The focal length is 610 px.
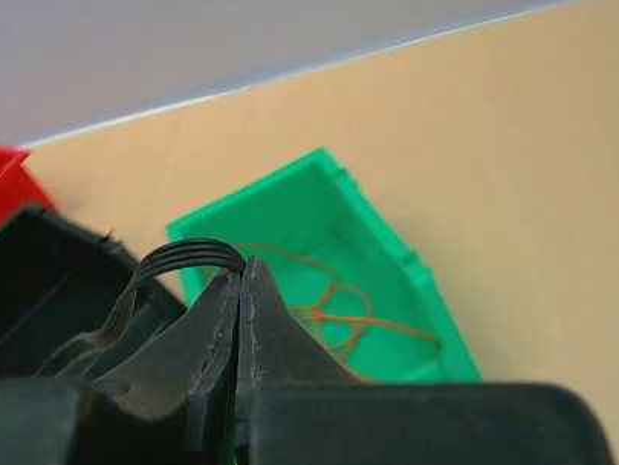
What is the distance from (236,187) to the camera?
538 mm

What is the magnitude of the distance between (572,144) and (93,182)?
45.3 centimetres

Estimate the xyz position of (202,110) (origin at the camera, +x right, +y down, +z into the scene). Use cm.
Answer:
(-11.9, -13.5, 65.5)

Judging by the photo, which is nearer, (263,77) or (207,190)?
(207,190)

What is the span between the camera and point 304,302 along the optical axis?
0.41 metres

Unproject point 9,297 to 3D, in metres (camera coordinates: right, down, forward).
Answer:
(-0.247, 0.054, 0.483)

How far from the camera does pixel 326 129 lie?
0.56m

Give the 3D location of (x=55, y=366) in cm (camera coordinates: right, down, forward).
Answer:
(-19.0, 10.0, 44.4)

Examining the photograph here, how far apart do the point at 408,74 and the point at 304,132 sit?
11.5 centimetres

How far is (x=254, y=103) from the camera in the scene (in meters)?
0.63

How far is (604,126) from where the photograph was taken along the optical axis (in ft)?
1.46

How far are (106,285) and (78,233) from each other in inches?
2.85

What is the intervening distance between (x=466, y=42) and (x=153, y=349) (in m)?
0.56

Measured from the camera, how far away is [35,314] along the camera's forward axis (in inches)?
19.55

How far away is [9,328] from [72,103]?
0.31 m

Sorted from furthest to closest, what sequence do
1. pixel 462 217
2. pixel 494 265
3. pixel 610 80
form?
pixel 610 80 → pixel 462 217 → pixel 494 265

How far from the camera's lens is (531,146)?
0.46 metres

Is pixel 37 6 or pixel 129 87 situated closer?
pixel 37 6

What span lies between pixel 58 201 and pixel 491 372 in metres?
0.47

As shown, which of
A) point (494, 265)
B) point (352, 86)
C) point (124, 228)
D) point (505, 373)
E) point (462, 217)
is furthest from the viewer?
point (352, 86)

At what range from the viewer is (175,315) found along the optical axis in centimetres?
40.4

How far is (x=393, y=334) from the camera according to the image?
0.38 m

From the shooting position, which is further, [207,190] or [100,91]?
[100,91]
